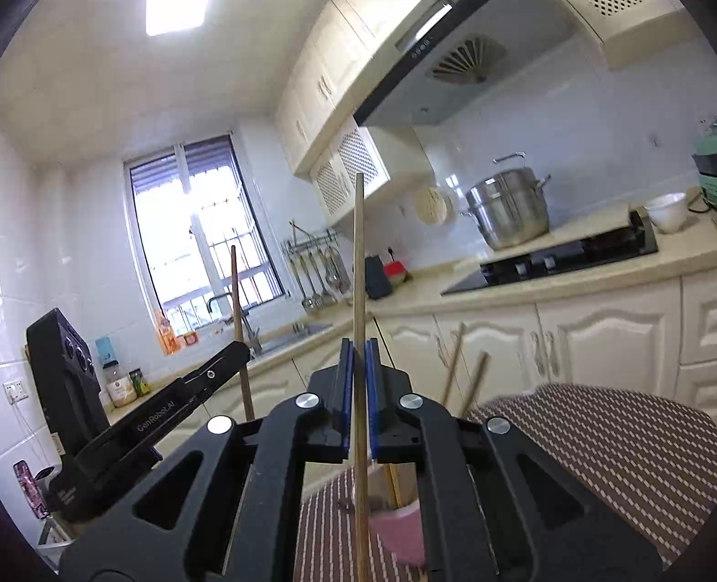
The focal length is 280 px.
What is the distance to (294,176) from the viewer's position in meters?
1.852

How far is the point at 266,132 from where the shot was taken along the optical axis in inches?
70.09

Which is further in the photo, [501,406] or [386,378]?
[501,406]

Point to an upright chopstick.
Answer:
(358,250)

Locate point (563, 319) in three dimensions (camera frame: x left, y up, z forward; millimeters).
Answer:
(-508, -79, 563)

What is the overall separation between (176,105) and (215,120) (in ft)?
1.271

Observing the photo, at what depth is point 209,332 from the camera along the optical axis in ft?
5.000

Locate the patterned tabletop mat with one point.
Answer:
(609, 450)

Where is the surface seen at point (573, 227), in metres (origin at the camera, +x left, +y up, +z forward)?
(-0.690, 0.194, 0.694)

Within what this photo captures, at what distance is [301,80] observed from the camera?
4.267ft

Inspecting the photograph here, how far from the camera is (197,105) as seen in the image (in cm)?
131.2

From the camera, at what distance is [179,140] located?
1551 millimetres

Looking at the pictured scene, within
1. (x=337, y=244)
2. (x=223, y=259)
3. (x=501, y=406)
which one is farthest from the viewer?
(x=337, y=244)

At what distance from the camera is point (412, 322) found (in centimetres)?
110.3

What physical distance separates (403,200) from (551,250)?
3.739 feet

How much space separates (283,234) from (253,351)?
0.778 m

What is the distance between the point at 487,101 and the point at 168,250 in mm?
2013

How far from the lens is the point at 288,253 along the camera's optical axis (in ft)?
5.812

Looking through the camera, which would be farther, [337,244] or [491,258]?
[337,244]
